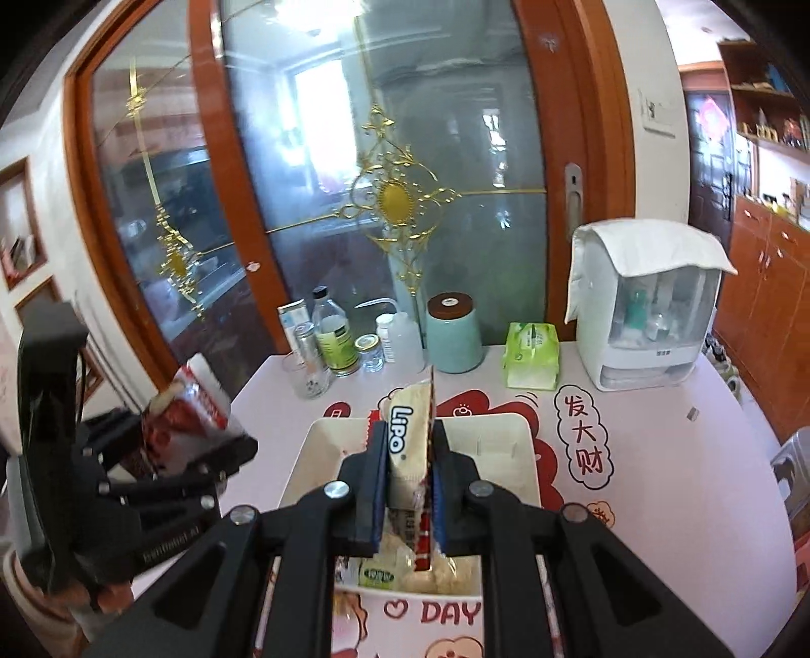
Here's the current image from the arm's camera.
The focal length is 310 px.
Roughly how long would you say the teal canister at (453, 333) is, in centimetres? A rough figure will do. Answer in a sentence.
At full length, the teal canister at (453, 333) measures close to 16 centimetres.
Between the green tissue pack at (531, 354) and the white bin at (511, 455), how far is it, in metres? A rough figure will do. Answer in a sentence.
The white bin at (511, 455) and the green tissue pack at (531, 354) are 0.18 metres apart.
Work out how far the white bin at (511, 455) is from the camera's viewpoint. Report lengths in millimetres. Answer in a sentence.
Along the camera's viewing axis, the white bin at (511, 455) is 428 millimetres out.
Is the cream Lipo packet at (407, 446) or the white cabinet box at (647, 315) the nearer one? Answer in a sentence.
Looking at the cream Lipo packet at (407, 446) and the white cabinet box at (647, 315), the camera sits closer to the cream Lipo packet.
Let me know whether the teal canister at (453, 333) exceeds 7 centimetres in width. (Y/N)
Y.
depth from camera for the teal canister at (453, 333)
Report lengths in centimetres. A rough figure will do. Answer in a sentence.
The camera sees the teal canister at (453, 333) at a depth of 56 centimetres.
